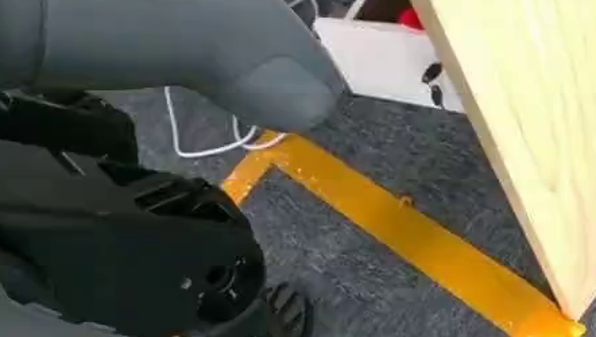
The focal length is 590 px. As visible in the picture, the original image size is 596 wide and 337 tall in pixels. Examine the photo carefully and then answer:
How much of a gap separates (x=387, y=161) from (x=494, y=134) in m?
0.508

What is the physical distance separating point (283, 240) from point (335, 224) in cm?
8.3

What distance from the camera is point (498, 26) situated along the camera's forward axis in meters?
0.299

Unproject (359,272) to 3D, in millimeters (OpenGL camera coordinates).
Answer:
(84, -141, -773)

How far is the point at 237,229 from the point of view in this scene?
35.2cm

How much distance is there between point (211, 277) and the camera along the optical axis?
13.88 inches

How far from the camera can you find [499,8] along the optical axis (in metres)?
0.294

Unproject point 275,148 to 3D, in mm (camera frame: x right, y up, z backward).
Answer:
(-34, 30, -973)

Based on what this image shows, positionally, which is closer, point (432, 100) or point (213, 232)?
point (213, 232)

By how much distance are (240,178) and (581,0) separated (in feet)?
2.294

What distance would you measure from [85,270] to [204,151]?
0.778m

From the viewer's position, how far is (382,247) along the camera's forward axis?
2.546 feet

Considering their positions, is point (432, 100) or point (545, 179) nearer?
point (545, 179)

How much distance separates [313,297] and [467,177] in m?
0.264

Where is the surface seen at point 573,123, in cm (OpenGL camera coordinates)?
(19.3, 3.2, -39.8)

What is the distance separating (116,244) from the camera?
29.1 cm

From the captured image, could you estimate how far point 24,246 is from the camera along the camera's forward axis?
0.257 meters

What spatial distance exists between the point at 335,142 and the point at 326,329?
30.3 centimetres

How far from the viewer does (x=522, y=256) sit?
26.55 inches

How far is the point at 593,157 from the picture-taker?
0.443 m
